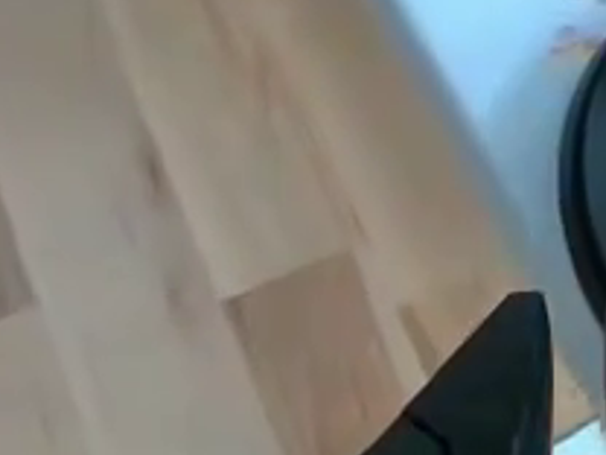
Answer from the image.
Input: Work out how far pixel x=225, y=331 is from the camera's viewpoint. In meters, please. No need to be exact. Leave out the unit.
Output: 0.27
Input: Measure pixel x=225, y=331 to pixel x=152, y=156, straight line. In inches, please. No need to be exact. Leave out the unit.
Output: 2
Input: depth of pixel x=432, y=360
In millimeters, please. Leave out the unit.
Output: 270
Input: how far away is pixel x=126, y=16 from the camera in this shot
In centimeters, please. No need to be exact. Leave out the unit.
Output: 30
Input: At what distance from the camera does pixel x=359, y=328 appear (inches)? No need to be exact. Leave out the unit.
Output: 11
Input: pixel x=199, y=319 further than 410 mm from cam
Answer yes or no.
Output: No
